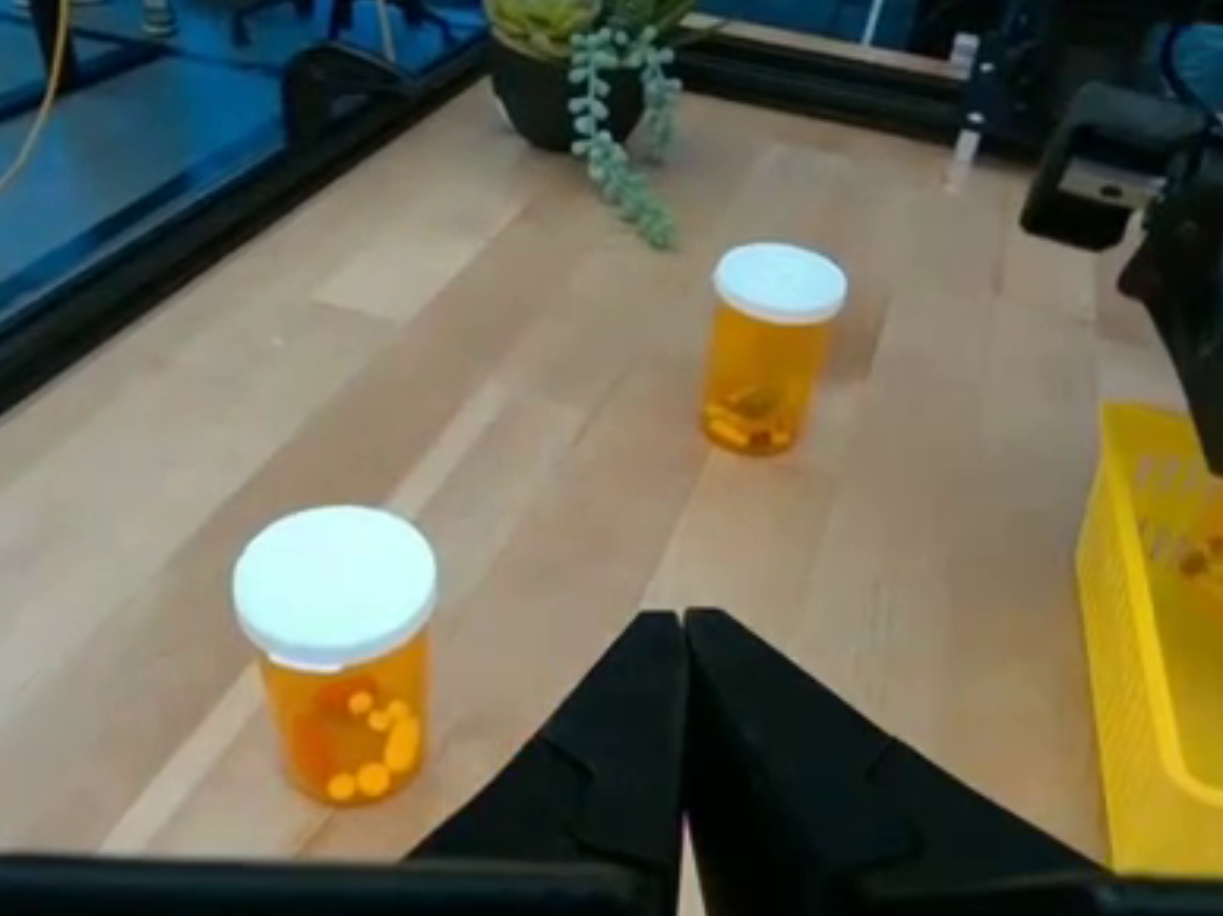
Jaw opening for the translucent orange pill bottle at (333, 579)?
=> roughly 38 millimetres
How big is the translucent orange pill bottle at (333, 579) along its longest side?
=> roughly 76 millimetres
